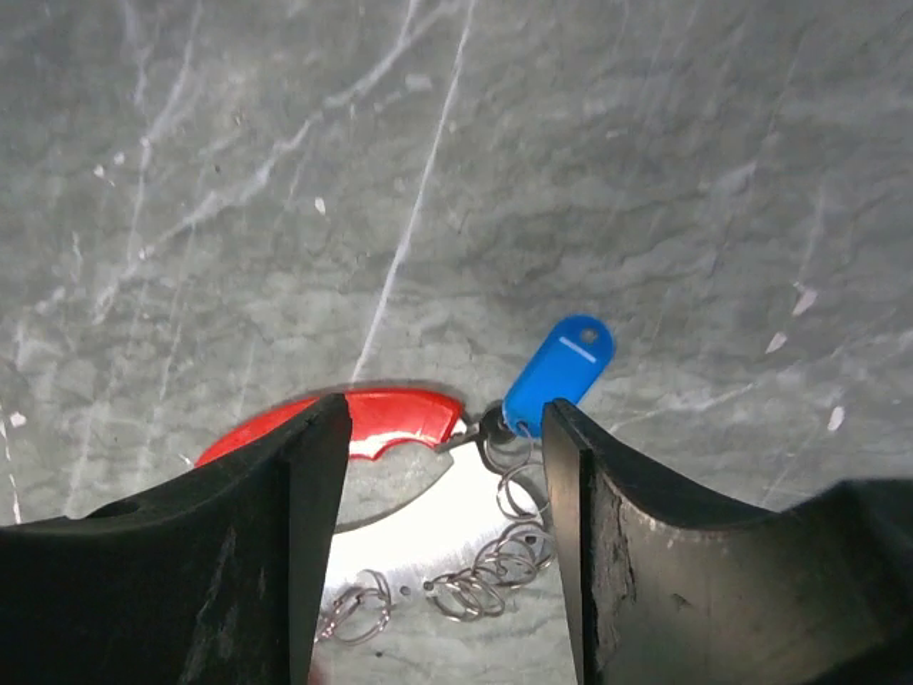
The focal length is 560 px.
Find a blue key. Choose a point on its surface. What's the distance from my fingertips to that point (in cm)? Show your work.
Where the fingertips would meet: pixel (455, 402), depth ≈ 14.9 cm
Blue key: pixel (575, 353), depth ≈ 18.9 cm
Forward = object depth - fingertip depth = 18.9 - 14.9 = 4.0 cm
Right of the fingertips ≈ 4.0 cm
Down from the fingertips ≈ -1.2 cm
Total distance = √(forward² + right² + down²) = √(4.0² + 4.0² + (-1.2)²) = 5.8 cm
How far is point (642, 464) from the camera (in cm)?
9.5
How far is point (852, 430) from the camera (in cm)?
18.0
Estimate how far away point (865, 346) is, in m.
0.174
